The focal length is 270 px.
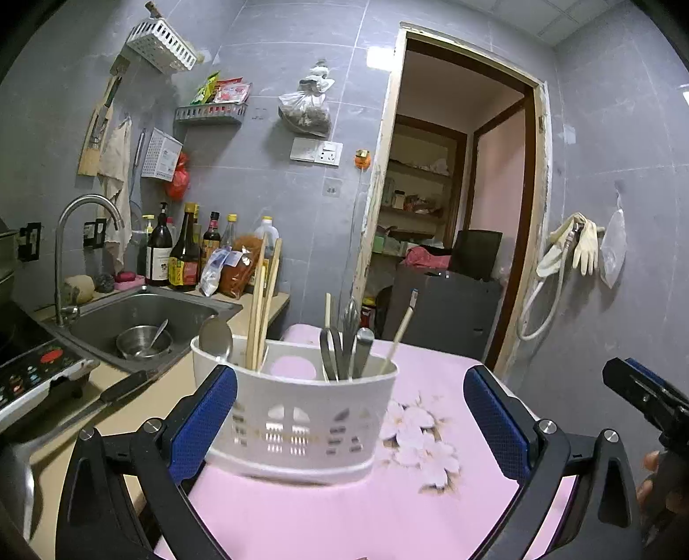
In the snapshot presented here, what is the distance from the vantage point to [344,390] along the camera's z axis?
19.8 centimetres

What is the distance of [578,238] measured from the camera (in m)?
0.722

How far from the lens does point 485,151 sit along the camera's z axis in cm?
169.2

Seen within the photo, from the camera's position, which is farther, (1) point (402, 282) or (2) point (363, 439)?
(1) point (402, 282)

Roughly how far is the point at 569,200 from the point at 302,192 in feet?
3.639

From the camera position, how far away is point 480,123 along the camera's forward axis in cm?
174.6

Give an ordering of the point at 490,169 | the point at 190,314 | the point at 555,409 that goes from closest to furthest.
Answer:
the point at 190,314, the point at 555,409, the point at 490,169

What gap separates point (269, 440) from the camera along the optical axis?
19.7cm

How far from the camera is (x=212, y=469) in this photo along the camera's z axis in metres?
0.196

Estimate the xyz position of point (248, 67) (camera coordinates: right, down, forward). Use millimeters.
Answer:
(-383, -847, 783)

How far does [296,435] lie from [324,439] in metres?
0.024

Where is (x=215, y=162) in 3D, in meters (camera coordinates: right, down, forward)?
(-0.469, -0.432, 0.848)

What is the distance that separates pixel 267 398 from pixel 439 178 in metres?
2.313

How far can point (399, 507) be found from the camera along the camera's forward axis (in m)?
0.189

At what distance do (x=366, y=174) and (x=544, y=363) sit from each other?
1.035m

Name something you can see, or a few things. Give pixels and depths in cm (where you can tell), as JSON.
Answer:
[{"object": "pink flowered tablecloth", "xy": [390, 500], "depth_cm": 19.7}, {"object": "knife", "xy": [121, 388]}, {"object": "sink", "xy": [138, 315], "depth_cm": 61.1}, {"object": "induction cooker", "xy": [28, 377]}, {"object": "white slotted utensil holder", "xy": [298, 417], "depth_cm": 19.5}, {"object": "spoon", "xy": [216, 341], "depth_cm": 22.6}]

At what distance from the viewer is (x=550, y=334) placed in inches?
34.44

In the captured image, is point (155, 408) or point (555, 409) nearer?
point (155, 408)
